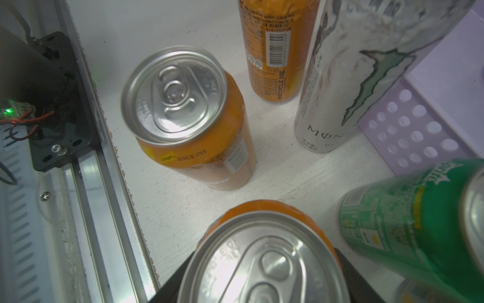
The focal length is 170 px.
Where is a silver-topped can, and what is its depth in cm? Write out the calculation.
Position in the image: (184, 107)
Edges: (144, 152), (240, 93)
Apparent size = √((240 − 144)² + (152 − 93)²) = 113 px
True size ≈ 5.8 cm
Distance = focal length × true size / apparent size = 170 × 5.8 / 113 = 8.7 cm
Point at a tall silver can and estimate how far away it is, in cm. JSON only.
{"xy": [375, 37], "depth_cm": 7.0}
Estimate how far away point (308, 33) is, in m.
0.134
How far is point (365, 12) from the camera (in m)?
0.066
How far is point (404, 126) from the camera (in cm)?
13.3
